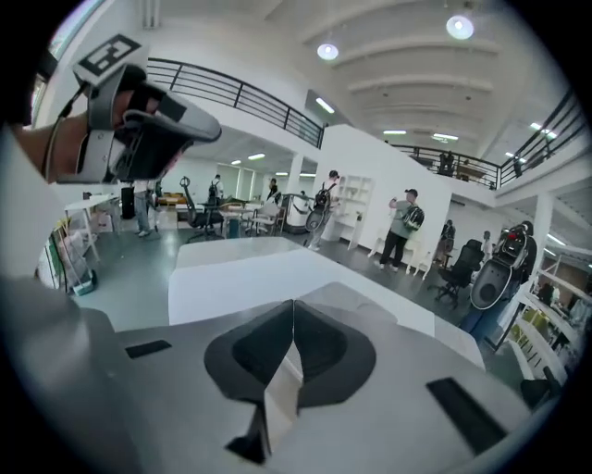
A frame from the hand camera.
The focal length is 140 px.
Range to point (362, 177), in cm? 333.5 centimetres
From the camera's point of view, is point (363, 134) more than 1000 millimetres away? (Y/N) Y
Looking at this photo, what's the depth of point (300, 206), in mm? 3561 millimetres
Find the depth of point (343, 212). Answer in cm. 379.3 centimetres
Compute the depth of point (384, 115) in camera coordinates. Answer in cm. 462.1 centimetres
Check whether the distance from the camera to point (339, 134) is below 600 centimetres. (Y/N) Y
